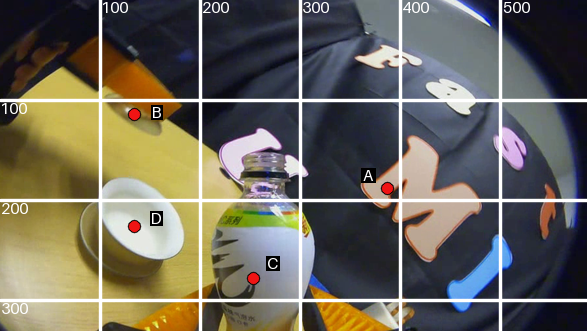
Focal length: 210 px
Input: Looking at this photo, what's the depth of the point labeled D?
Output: 15.4 centimeters.
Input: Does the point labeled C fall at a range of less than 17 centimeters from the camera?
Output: Yes.
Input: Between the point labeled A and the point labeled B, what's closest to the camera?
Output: The point labeled B.
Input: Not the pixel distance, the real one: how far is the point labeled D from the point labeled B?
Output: 12.5 centimeters.
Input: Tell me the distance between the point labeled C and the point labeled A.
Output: 67.5 centimeters.
